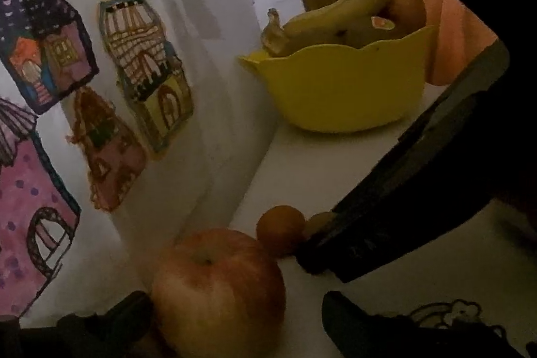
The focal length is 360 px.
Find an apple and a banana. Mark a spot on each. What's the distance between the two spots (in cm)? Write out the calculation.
Apple: pixel (219, 298), depth: about 14.1 cm
Banana: pixel (334, 15), depth: about 32.4 cm
Difference in the image plane: about 25.9 cm
Depth difference = 32.4 - 14.1 = 18.3 cm
Distance = sqrt(difference in the image plane^2 + depth difference^2) = sqrt(25.9^2 + 18.3^2) = 31.7 cm
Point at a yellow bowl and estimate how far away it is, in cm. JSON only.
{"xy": [339, 94], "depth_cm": 31.4}
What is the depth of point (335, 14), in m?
0.323
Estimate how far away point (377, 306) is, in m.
0.174
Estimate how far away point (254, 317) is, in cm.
14.2
